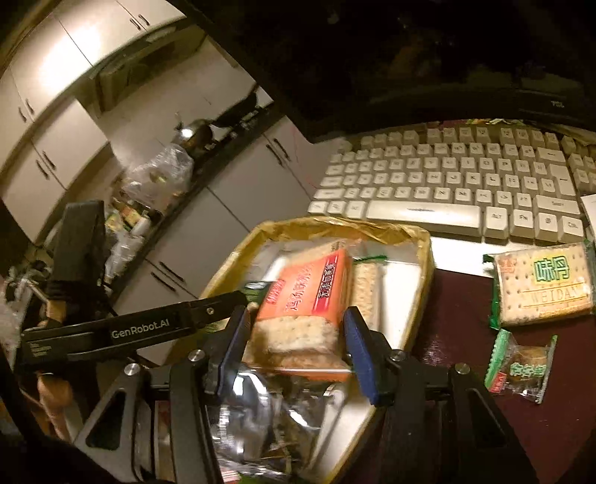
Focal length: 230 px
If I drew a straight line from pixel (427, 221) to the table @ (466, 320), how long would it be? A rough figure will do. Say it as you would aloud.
three inches
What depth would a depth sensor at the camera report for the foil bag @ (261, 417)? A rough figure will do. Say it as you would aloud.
four inches
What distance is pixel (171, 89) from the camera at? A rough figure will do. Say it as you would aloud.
forty inches
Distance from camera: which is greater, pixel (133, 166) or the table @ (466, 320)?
pixel (133, 166)
